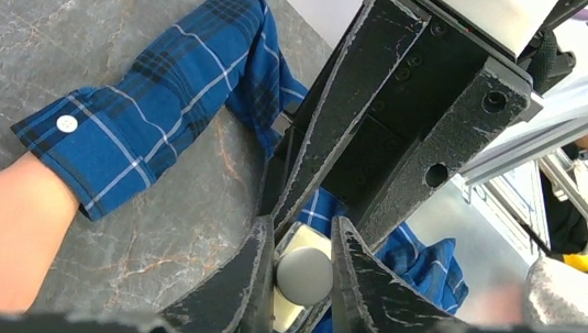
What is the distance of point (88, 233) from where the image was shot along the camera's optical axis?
35.1cm

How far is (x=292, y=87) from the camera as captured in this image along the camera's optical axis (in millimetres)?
506

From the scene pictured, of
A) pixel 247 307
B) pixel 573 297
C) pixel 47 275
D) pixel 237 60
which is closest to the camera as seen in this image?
pixel 247 307

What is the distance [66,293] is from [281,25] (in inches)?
18.31

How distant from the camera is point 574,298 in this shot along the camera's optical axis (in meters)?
0.697

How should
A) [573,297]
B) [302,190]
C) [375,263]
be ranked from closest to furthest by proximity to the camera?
[375,263]
[302,190]
[573,297]

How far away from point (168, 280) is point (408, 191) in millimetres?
260

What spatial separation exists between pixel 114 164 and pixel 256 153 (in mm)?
198

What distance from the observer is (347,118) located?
17.3cm

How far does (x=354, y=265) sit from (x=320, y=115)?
8.4cm

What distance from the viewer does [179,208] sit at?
0.414 meters

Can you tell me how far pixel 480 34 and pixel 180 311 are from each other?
0.151m

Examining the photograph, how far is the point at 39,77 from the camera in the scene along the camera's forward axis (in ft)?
1.249

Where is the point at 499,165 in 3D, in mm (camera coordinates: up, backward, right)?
(2, -812, 357)

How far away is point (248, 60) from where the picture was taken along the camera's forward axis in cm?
50.2

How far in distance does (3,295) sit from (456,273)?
0.470 metres

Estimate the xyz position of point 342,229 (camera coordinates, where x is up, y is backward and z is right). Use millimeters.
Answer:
(-17, -127, 13)

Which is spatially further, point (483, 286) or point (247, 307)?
point (483, 286)

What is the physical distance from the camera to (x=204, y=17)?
1.565 feet

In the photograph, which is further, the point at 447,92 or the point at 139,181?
the point at 139,181

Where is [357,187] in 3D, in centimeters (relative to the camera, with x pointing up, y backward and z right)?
(-0.9, -21.0, 2.8)

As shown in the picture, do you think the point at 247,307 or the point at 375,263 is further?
the point at 375,263

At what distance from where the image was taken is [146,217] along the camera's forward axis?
38.8 cm
